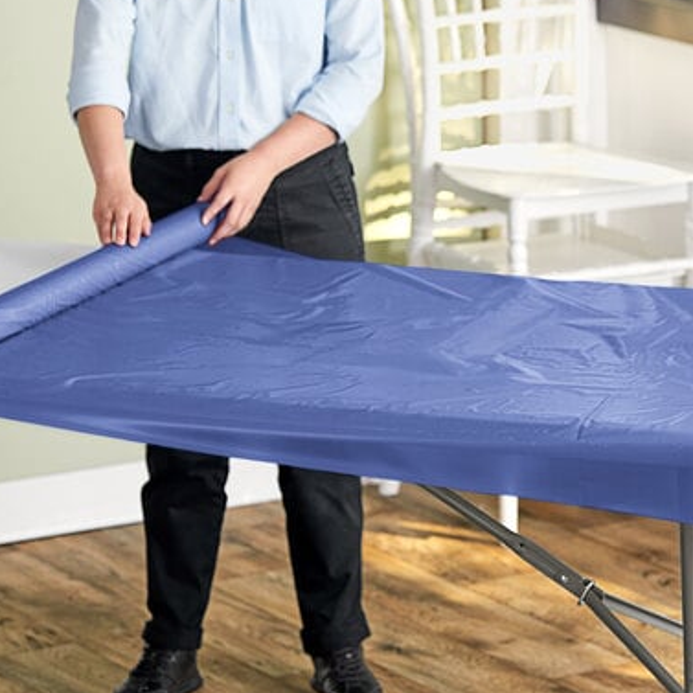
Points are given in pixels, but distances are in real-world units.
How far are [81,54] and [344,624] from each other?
3.15 ft

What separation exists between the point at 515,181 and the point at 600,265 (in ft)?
0.73

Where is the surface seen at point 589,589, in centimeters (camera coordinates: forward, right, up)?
(380, 27, -27)

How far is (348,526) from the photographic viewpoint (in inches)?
190

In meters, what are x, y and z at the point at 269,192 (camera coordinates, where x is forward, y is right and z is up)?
(4.67, -0.11, 0.21)

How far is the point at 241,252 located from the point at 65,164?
159cm

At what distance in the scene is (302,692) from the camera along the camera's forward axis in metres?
4.97

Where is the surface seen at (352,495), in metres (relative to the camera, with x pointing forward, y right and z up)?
(4.83, 0.01, -0.21)

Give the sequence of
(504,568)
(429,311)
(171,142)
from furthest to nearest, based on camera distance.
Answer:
(504,568) > (171,142) > (429,311)

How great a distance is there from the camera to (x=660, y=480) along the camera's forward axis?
3.17 metres

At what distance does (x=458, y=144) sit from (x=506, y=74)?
0.17 meters

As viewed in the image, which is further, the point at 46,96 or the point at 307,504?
the point at 46,96

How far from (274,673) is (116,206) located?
1041mm

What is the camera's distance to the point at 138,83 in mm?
4606

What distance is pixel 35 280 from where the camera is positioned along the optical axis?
13.2 ft

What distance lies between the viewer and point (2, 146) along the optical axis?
5.84 meters

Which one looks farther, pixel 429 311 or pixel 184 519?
pixel 184 519

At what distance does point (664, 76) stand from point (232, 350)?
288cm

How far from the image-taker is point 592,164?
6.12 meters

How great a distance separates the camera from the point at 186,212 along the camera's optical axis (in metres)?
4.34

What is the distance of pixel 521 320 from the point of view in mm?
3863

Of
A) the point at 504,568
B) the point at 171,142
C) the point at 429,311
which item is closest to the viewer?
the point at 429,311

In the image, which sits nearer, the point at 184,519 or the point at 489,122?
the point at 184,519
